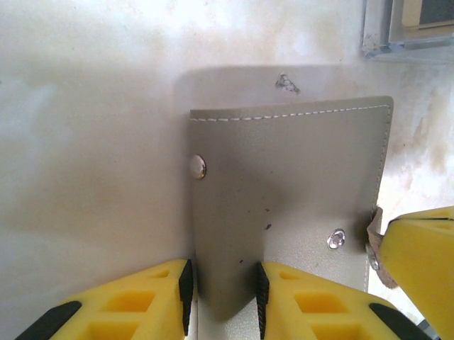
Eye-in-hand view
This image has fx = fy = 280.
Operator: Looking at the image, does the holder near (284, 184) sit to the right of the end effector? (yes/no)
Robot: yes
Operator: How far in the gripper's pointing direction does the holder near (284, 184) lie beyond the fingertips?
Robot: 0.6 centimetres
